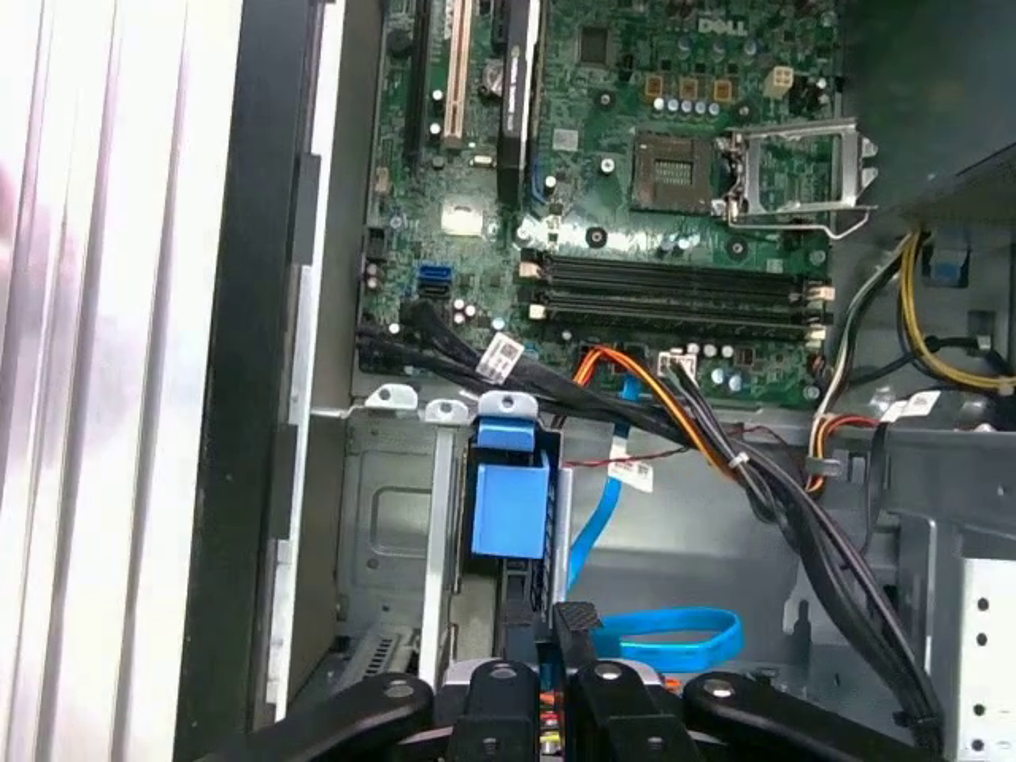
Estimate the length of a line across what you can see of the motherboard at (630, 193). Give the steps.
Actual span ~ 23.9 cm
Edge pixels: (372, 179), (845, 206)
Apparent span = sqrt((845 - 372)**2 + (206 - 179)**2) = 474 px
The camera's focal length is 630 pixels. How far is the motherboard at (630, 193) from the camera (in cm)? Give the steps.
Distance = focal length * actual span / apparent span = 630 * 23.9 / 474 = 31.8 cm
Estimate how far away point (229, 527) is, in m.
0.166
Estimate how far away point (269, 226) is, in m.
0.170
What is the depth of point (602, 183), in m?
0.333
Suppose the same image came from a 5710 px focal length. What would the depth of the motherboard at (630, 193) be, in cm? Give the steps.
Distance = focal length * actual span / apparent span = 5710 * 23.9 / 474 = 287.9 cm
